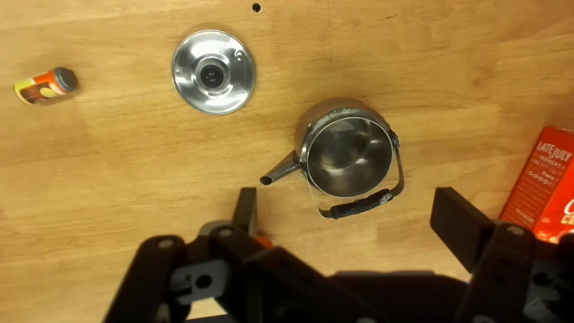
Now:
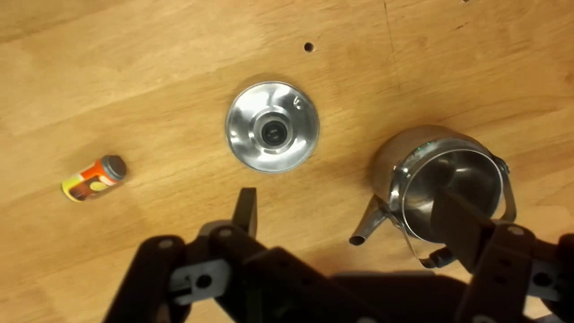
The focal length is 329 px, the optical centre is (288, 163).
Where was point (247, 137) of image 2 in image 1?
[189, 76]
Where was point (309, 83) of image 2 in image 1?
[252, 40]
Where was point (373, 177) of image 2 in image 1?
[296, 134]
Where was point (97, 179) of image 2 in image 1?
[48, 86]
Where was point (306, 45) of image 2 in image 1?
[255, 5]
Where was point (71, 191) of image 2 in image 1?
[21, 91]
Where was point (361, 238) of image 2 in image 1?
[269, 179]
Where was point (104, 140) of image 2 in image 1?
[60, 53]
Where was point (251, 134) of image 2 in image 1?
[193, 75]
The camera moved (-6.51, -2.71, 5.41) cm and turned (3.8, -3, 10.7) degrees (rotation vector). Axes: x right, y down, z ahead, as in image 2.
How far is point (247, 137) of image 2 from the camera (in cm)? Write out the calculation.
Match in image 1: (189, 76)
Lens distortion: small
Corrected for the turn = (189, 76) rotated by (-3.8, 3, -10.7) degrees = (197, 118)
Disparity in x = 197 − 247 = -50 px
Pixels from centre = 197 − 288 = -91 px
Depth = (focal length × move right − pixels from centre × move ahead) ÷ disparity = (329 × (-6.51) − (-91) × 5.41) ÷ (-50) = (-2141.79 − (-492.31)) ÷ (-50) = -1649.48 ÷ (-50) = 33.0 cm
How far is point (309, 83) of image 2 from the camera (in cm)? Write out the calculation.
Match in image 1: (252, 40)
Lens distortion: small
Corrected for the turn = (252, 40) rotated by (-3.8, 3, -10.7) degrees = (250, 72)
Disparity in x = 250 − 309 = -59 px
Pixels from centre = 250 − 288 = -38 px
Depth = (focal length × move right − pixels from centre × move ahead) ÷ disparity = (329 × (-6.51) − (-38) × 5.41) ÷ (-59) = (-2141.79 − (-205.58)) ÷ (-59) = -1936.21 ÷ (-59) = 32.8 cm
